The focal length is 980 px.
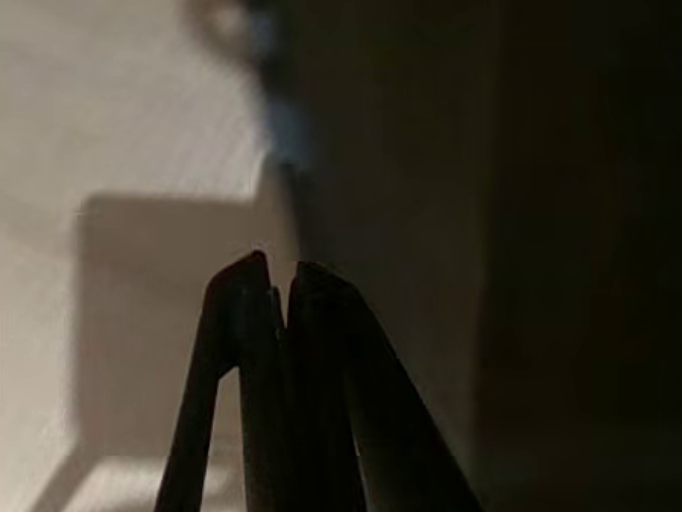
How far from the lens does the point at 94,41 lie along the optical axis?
17.8 cm

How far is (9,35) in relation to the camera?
17.9cm

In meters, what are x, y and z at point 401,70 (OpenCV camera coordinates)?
(0.009, -0.030, 0.163)

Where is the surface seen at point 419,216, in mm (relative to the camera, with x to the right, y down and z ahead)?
(13, -6, 168)

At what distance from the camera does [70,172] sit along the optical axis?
0.181 metres

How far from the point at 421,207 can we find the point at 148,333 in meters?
0.057

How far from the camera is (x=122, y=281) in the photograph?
183 mm

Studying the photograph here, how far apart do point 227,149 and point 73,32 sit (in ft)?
0.117

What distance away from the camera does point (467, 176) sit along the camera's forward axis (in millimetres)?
167

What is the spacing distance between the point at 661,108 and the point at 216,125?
0.242 ft

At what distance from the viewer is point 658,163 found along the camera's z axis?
16.5 cm

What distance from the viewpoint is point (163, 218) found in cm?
18.1

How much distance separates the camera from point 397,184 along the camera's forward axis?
0.545 ft

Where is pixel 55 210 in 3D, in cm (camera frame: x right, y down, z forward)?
(-5.4, -0.9, 18.2)

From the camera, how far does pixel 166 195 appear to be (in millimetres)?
180

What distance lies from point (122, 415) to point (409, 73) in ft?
0.274

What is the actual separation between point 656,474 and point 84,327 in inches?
4.14
